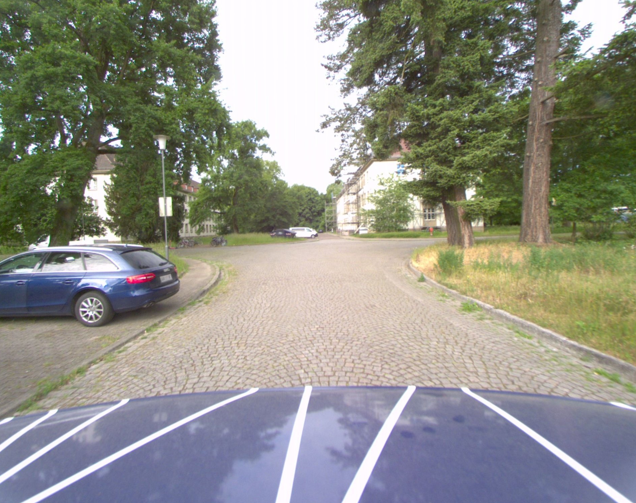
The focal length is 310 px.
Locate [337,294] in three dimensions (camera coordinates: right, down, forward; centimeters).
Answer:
(50, 110, 794)

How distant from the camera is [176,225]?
3864 cm

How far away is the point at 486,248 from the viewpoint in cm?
1265

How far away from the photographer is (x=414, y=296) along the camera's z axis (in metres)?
7.64

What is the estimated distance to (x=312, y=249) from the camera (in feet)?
78.9

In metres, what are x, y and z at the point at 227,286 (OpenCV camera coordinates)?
(-2.93, 1.11, 9.89)

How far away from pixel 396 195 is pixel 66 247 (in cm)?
3597

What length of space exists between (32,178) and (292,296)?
61.0 ft

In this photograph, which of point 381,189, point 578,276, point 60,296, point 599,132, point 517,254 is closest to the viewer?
point 60,296

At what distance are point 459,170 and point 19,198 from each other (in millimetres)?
22522

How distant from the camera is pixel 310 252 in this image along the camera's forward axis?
70.3 ft

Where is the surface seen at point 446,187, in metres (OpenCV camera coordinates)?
(5.24, -2.61, 12.45)

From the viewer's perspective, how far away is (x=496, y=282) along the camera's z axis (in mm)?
7293

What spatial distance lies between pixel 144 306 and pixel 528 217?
13842 millimetres

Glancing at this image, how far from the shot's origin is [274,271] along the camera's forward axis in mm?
12577

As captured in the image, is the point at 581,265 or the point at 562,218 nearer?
the point at 581,265

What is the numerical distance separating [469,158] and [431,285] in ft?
20.8

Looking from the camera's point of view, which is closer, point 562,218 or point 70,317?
point 70,317

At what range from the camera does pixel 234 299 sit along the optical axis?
7891 mm

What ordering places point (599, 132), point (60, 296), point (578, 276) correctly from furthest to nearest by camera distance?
point (599, 132), point (578, 276), point (60, 296)

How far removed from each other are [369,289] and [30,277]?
291 inches

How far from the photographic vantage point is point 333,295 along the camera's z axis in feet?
25.7
